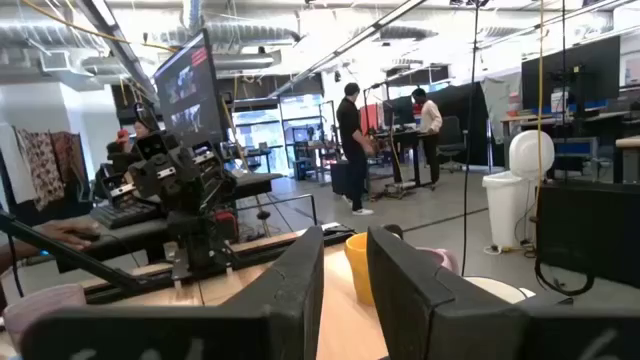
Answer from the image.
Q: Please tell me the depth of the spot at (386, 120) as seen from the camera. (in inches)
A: 191.9 inches.
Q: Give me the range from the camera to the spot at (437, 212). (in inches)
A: 148.3 inches.
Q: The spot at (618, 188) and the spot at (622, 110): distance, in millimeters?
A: 831 millimeters.
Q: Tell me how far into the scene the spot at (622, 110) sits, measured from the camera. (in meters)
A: 2.344 meters.
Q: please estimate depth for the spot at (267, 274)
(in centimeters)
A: 7.1 centimeters.
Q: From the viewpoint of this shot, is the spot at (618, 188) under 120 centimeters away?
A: No.
